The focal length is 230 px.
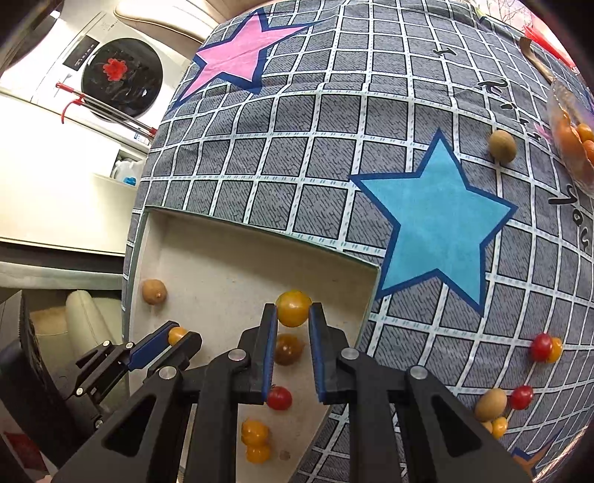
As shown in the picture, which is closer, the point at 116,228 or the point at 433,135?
the point at 433,135

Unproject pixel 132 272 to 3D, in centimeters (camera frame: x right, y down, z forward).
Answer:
(-15.5, 1.9, 18.3)

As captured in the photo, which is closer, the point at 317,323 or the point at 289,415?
the point at 317,323

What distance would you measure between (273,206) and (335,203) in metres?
0.048

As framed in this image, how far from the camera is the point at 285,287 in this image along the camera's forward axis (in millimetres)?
160

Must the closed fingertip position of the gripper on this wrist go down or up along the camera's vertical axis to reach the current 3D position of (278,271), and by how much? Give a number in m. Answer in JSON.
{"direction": "up", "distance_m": 0.024}

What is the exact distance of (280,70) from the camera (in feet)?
0.602

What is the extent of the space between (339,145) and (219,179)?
110 mm

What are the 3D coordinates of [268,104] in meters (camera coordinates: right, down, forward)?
(-0.021, -0.134, 0.174)

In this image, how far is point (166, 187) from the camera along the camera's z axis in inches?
8.71

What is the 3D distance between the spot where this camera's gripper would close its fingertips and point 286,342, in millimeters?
23

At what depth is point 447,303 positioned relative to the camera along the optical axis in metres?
0.122

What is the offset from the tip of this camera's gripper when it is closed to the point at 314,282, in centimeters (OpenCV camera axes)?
(1.4, -1.7, 2.4)

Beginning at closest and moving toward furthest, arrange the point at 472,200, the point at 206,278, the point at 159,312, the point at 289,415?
the point at 472,200
the point at 289,415
the point at 206,278
the point at 159,312

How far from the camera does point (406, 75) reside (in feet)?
0.459

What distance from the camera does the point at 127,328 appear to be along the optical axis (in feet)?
0.604

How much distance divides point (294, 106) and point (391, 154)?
9.1 cm

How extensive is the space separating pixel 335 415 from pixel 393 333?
77mm

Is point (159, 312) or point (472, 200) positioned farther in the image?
point (159, 312)

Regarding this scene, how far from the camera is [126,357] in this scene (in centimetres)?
12.9

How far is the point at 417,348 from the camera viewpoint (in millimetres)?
126

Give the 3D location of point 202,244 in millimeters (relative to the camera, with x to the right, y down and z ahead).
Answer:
(-79, -8, 190)

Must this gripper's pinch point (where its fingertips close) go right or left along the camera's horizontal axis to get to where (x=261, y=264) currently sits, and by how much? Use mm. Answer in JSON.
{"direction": "left", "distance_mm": 23}

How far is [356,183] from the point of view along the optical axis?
15.1 cm

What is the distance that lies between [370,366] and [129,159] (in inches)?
50.75

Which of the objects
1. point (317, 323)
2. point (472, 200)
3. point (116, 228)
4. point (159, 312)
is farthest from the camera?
point (116, 228)
